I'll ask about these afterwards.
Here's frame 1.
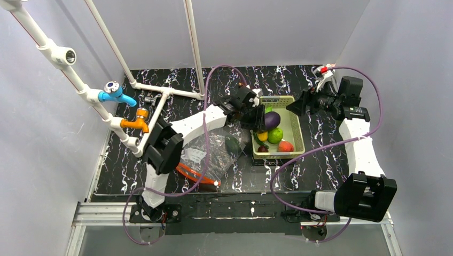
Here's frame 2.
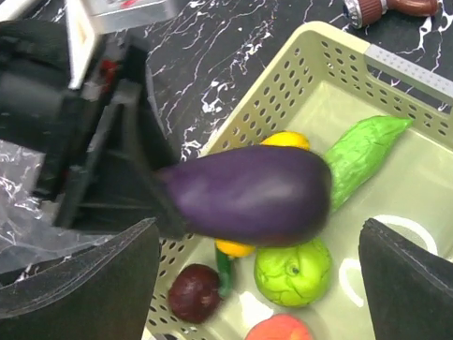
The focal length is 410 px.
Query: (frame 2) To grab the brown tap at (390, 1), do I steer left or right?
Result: right
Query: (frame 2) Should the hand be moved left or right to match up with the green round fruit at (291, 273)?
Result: right
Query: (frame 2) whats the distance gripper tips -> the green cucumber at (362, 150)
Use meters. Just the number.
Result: 0.213
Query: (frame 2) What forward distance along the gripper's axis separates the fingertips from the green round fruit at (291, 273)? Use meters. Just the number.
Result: 0.058
